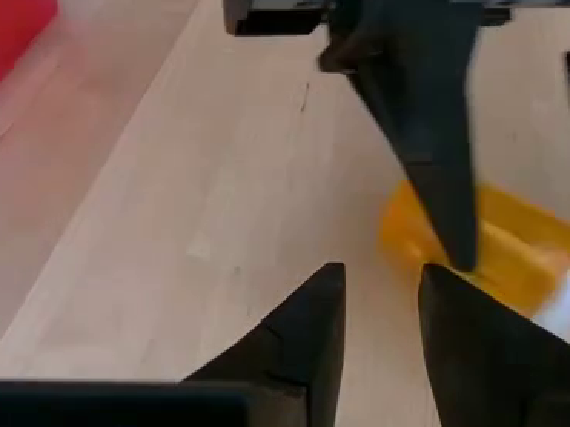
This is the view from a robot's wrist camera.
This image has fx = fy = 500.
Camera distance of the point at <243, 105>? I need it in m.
0.227

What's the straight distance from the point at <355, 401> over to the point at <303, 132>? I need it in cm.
11.5

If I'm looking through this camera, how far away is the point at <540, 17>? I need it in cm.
26.9

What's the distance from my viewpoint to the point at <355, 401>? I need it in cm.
15.2

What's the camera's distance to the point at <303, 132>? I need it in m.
0.218

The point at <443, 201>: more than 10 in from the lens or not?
Nope

